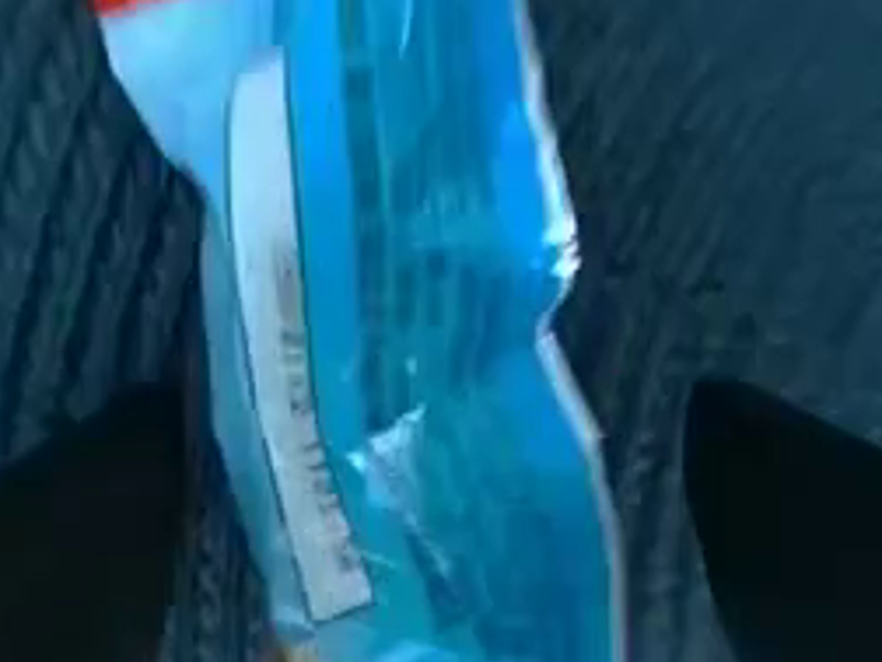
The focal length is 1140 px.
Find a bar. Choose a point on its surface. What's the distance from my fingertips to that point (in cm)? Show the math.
Where the fingertips would meet: pixel (445, 437), depth ≈ 11.0 cm
Bar: pixel (369, 264), depth ≈ 9.1 cm
Forward = object depth − fingertip depth = 9.1 − 11.0 = -1.9 cm
Right of the fingertips ≈ -0.8 cm
Down from the fingertips ≈ -1.7 cm
Distance = √(forward² + right² + down²) = √((-1.9)² + (-0.8)² + (-1.7)²) = 2.7 cm
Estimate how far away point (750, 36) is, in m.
0.121
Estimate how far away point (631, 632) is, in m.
0.124
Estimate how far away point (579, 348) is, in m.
0.121
